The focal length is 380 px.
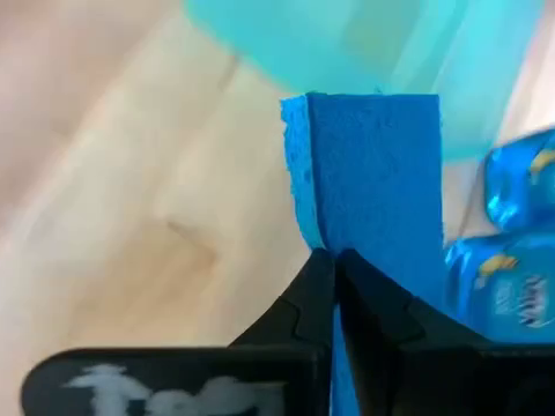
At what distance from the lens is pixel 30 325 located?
17.4cm

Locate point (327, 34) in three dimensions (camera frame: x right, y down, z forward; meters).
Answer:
(0.033, -0.113, 0.243)

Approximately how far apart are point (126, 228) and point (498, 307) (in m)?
0.201

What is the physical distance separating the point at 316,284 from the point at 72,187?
0.150m

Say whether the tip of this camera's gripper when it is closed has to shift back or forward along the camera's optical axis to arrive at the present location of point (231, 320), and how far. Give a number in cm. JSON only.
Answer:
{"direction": "forward", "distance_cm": 9.7}

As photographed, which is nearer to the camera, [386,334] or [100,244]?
[386,334]

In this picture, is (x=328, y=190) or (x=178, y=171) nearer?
(x=328, y=190)

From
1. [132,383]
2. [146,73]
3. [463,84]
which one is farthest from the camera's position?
[463,84]

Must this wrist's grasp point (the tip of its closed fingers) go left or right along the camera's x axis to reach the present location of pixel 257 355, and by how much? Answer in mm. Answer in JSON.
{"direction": "left", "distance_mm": 21}

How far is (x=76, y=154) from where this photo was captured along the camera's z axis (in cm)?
18.8

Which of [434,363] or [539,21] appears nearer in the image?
[434,363]

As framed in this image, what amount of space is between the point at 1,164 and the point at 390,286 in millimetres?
180

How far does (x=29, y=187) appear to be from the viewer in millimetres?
180

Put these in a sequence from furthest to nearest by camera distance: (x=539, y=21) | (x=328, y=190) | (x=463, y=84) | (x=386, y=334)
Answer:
(x=539, y=21) > (x=463, y=84) > (x=328, y=190) > (x=386, y=334)

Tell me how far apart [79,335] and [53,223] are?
53 mm

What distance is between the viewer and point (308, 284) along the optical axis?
0.082m

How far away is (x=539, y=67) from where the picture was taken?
31.8 cm

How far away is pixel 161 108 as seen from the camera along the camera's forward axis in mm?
203

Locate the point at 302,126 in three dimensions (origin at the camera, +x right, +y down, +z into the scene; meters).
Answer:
(0.007, -0.024, 0.111)

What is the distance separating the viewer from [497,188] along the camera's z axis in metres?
0.263

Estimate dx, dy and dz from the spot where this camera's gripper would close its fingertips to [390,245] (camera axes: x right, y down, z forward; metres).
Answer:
(0.017, -0.006, 0.011)

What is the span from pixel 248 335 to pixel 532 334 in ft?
0.598

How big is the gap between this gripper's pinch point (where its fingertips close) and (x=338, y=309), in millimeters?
16

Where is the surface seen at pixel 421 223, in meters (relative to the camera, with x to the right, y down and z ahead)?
(0.049, 0.005, 0.125)

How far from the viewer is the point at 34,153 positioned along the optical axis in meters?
0.182

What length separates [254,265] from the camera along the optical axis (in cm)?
21.3

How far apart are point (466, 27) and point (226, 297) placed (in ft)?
0.904
